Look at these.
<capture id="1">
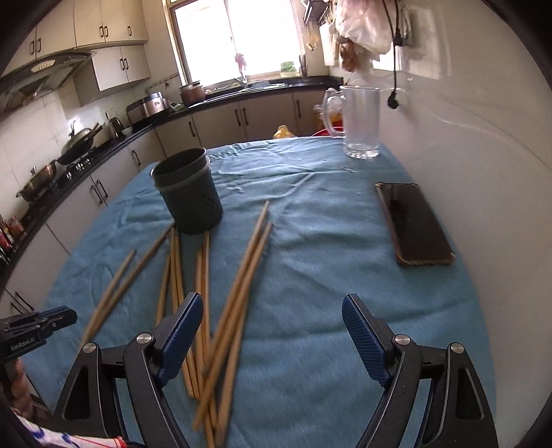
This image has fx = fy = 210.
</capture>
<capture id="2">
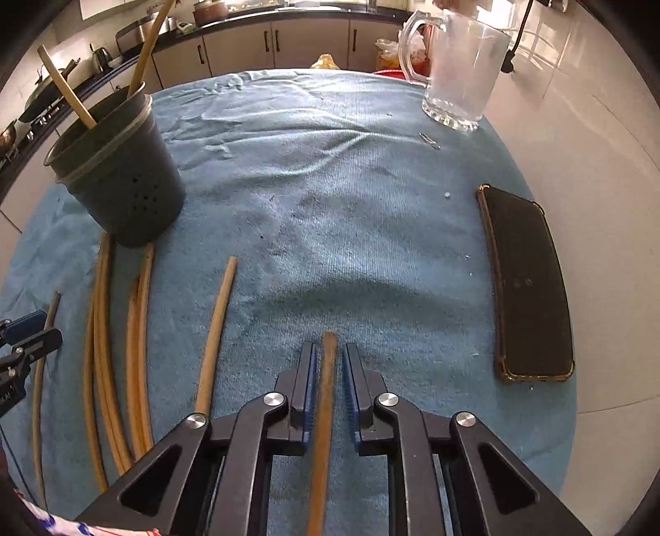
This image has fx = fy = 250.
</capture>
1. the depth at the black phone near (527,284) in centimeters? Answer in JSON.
{"result_cm": 13.9}
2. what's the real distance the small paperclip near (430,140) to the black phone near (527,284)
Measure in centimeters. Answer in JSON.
{"result_cm": 16.8}
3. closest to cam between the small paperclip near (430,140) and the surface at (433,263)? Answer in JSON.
{"result": "surface at (433,263)"}
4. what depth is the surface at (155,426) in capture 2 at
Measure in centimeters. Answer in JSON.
{"result_cm": 10.5}
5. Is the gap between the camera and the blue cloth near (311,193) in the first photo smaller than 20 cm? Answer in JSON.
{"result": false}
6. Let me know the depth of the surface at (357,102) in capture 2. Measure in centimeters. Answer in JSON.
{"result_cm": 24.2}
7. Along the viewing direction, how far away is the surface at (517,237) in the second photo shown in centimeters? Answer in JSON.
{"result_cm": 15.5}
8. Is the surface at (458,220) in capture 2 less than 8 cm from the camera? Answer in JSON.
{"result": false}
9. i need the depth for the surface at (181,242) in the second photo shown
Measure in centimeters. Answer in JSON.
{"result_cm": 15.6}
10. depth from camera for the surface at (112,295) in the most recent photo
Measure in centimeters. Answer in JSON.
{"result_cm": 13.7}
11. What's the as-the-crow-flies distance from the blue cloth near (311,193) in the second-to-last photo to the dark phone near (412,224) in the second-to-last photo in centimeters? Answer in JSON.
{"result_cm": 15.8}
